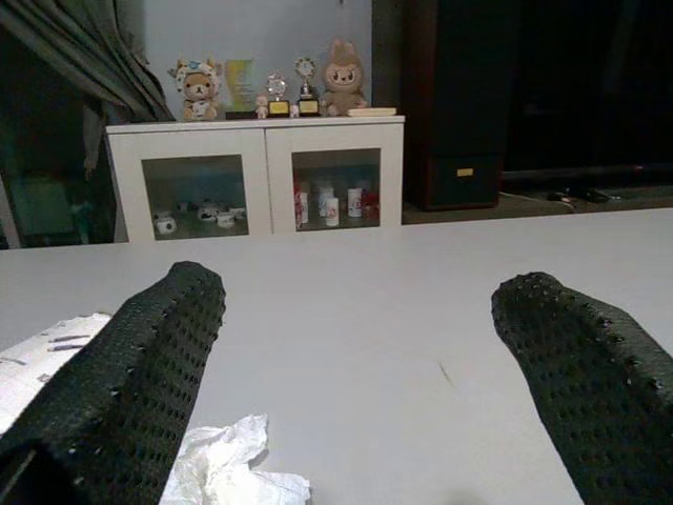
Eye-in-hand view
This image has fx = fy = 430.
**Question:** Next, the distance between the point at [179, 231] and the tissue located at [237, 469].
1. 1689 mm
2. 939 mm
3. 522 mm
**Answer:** 2

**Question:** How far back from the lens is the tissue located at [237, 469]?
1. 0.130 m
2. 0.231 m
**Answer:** 2

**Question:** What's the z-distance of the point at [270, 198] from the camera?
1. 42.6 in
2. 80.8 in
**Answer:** 1

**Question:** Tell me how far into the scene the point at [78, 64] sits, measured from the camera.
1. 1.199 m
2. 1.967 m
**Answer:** 1

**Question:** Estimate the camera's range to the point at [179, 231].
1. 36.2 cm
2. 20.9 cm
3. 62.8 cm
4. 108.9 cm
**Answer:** 4

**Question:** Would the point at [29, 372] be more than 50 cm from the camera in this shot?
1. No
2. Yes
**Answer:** 1

